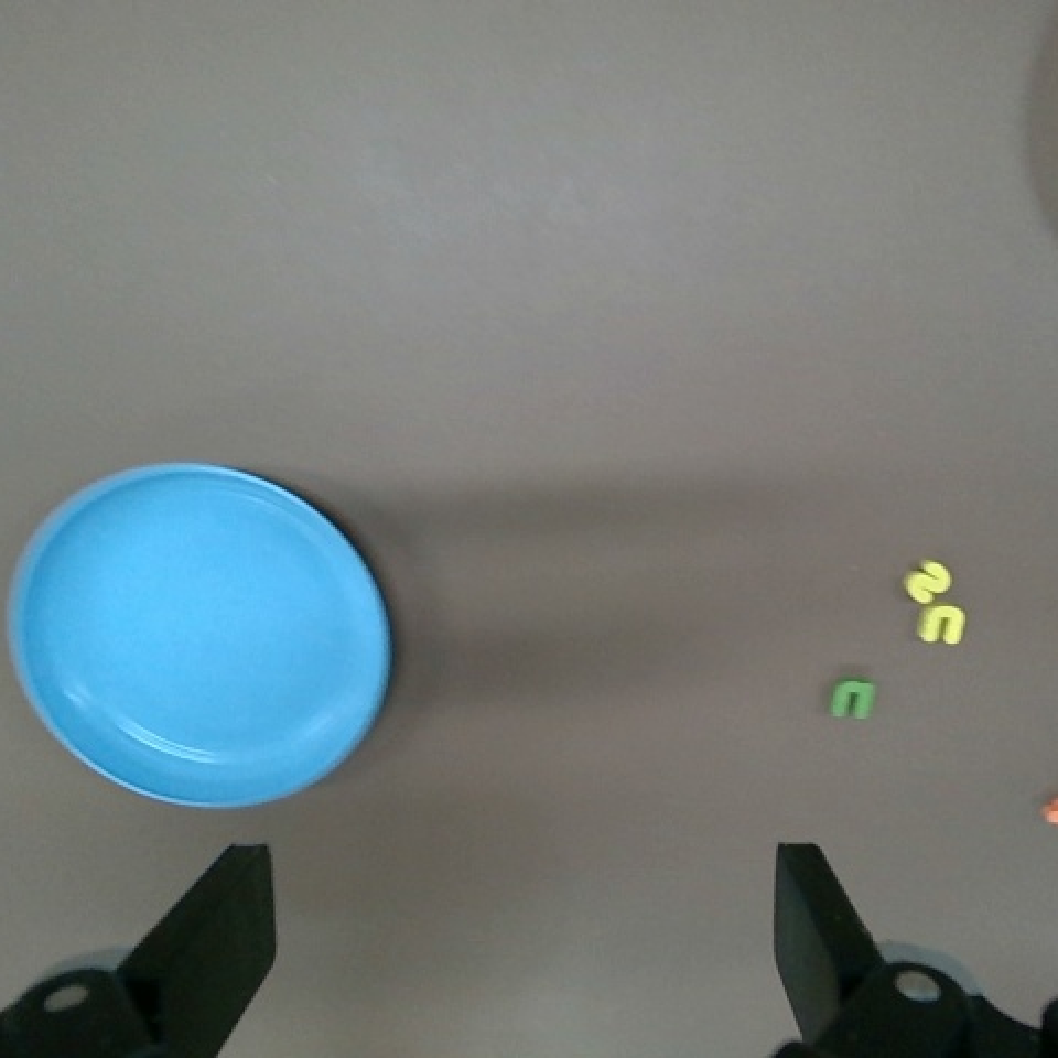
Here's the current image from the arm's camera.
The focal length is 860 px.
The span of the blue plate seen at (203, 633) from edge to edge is 20 cm.
